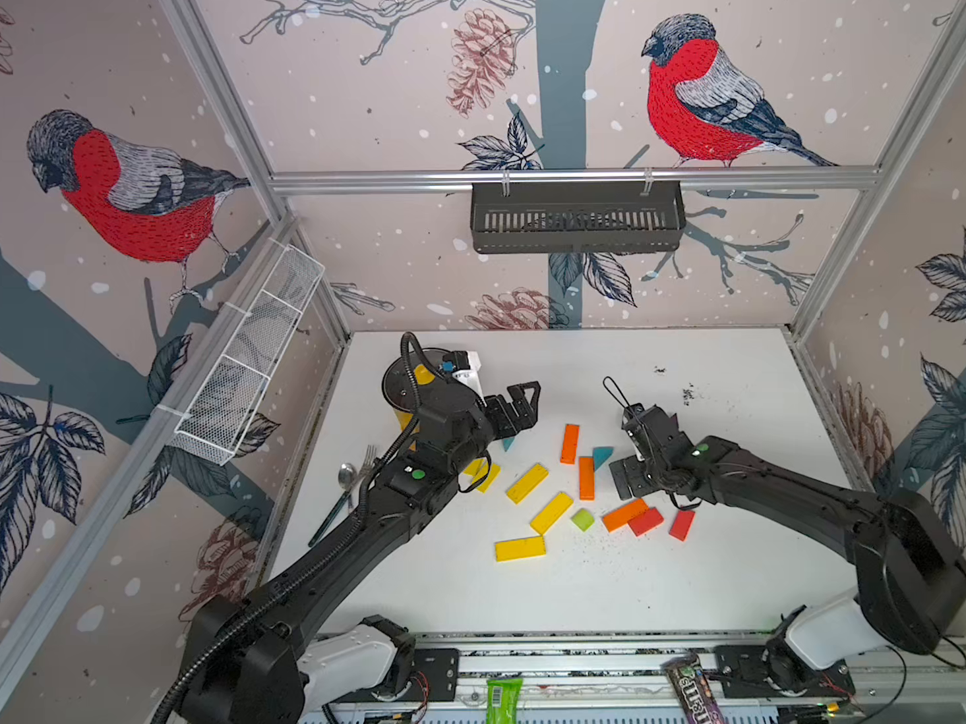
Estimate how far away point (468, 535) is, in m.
0.902
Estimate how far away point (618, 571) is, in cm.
85.3
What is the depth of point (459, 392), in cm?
61.1
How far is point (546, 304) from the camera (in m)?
1.223
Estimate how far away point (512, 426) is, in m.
0.690
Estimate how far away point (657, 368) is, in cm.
115.8
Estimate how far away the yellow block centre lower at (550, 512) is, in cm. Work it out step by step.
True size ≈ 9.6 cm
Edges: (533, 530), (568, 494)
Apparent size = √((568 - 533)² + (530 - 494)²) = 50 px
Focal length ≈ 480 px
Distance = focal length × true size / apparent size = 480 × 9.6 / 50 = 92.2 cm
